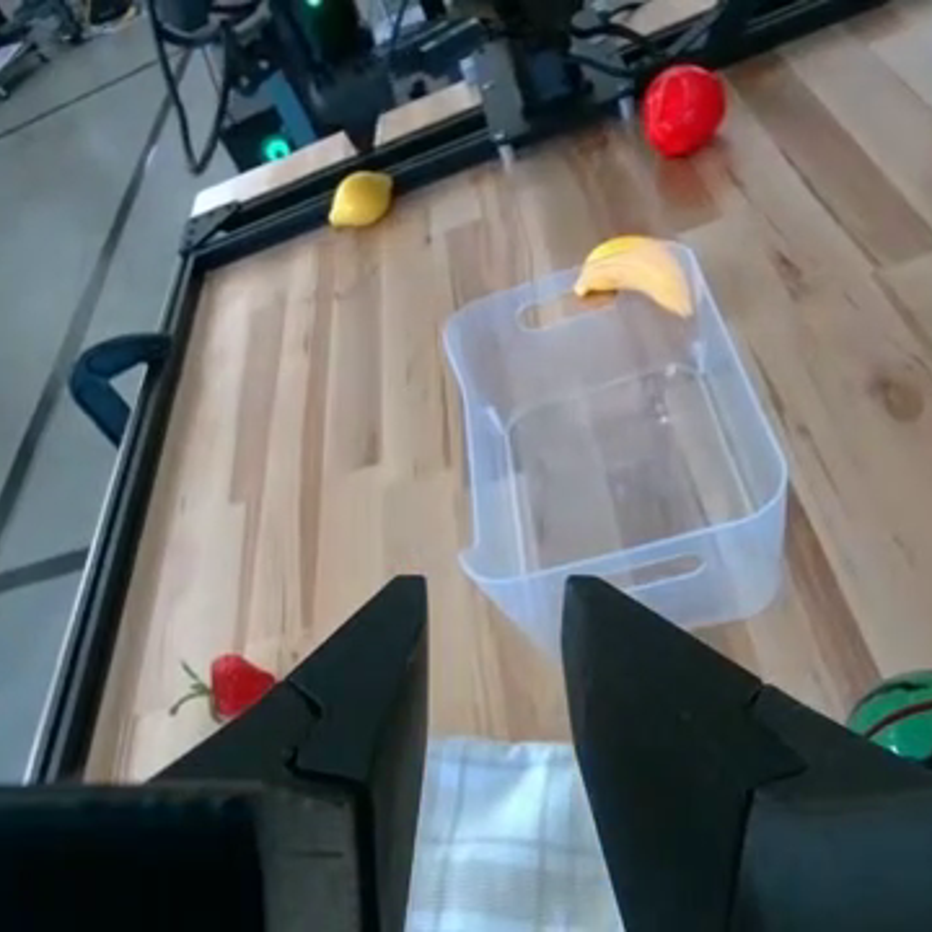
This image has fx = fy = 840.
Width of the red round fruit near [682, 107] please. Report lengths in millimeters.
58
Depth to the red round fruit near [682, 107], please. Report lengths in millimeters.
618
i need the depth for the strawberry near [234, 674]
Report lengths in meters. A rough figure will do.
0.46
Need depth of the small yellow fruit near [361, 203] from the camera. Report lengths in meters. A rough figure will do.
0.75
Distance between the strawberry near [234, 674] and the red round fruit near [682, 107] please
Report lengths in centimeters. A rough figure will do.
51
